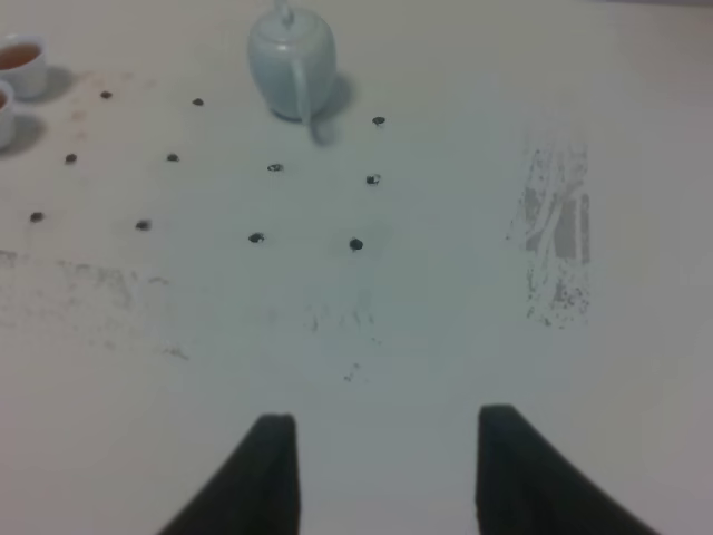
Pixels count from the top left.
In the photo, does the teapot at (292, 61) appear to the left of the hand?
Yep.
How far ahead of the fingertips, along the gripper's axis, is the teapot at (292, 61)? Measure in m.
0.428
